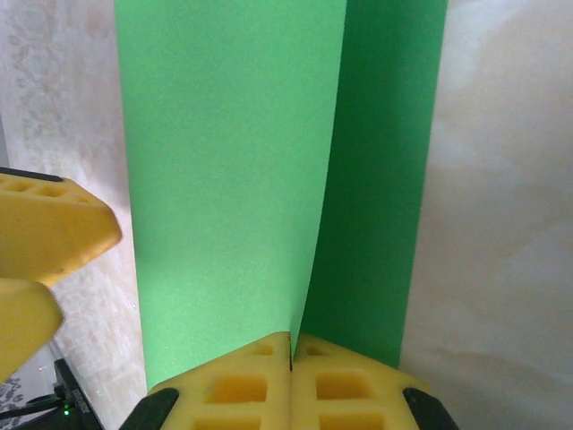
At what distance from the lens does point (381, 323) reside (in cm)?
8.5

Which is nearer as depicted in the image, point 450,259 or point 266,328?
point 450,259

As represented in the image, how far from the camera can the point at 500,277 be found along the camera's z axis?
0.065 meters

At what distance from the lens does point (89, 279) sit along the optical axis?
0.283 metres

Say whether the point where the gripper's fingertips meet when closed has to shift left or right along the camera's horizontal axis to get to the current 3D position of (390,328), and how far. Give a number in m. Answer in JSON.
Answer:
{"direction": "right", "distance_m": 0.024}

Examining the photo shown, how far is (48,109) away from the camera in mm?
284

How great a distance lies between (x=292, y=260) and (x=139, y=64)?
0.097 m

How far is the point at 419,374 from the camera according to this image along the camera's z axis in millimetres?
80

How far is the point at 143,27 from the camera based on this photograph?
128 mm

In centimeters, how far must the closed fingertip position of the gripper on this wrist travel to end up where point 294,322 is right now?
1.0

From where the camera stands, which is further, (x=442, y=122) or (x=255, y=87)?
(x=255, y=87)

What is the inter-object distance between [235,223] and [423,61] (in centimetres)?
6.9

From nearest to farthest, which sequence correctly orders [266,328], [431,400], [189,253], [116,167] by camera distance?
[431,400] < [266,328] < [189,253] < [116,167]

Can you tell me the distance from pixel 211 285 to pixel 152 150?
5.7 cm

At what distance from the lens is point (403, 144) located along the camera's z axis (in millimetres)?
74

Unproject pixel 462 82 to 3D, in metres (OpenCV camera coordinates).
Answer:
(0.032, -0.025, 0.064)

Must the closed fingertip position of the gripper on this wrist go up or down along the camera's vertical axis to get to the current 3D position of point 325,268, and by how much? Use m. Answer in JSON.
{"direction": "up", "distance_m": 0.022}

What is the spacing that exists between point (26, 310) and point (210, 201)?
0.191 feet

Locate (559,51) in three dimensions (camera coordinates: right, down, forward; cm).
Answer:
(4.2, -2.6, 5.3)

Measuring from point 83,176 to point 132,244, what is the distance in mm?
83

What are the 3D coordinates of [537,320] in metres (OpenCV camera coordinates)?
(0.044, 0.018, 0.061)

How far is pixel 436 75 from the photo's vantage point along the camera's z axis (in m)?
0.067

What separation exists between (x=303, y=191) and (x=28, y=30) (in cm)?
33.1

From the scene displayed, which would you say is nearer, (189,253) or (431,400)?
(431,400)

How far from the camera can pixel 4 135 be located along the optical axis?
49.0 centimetres

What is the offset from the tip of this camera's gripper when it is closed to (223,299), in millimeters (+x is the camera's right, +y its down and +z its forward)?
(-23, -7, 29)

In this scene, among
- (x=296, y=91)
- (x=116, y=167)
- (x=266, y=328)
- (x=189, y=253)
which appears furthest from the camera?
(x=116, y=167)
